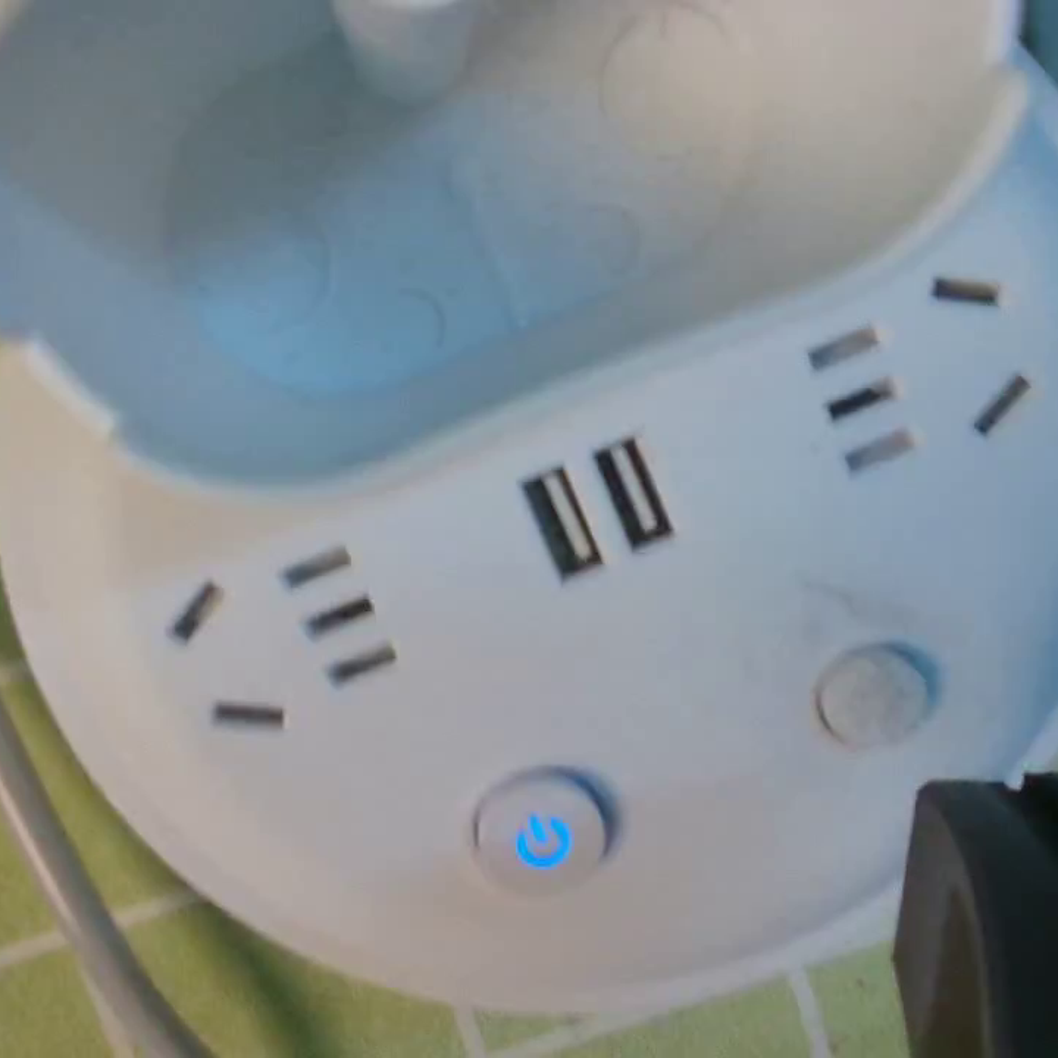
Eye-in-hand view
Could a parallel gripper set to 3 centimetres close around the power button? Answer yes or no. -> Yes
